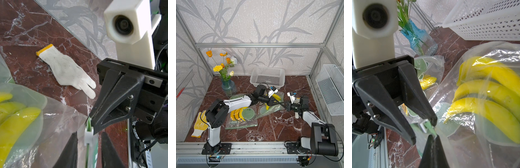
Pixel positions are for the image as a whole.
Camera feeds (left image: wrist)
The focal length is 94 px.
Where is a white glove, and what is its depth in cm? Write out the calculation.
Position in the image: (69, 72)
Opposite edges: (42, 48), (93, 98)
Span in the image = sqrt((93 - 42)**2 + (98 - 48)**2) = 71 px
Actual span ~ 21.3 cm
Distance from the camera = focal length * actual span / span in the image = 94 * 21.3 / 71 = 28.2 cm
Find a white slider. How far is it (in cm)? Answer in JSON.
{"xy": [88, 135], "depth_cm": 9.4}
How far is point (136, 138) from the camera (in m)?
0.347
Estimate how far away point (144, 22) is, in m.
0.083
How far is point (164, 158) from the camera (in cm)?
41.4
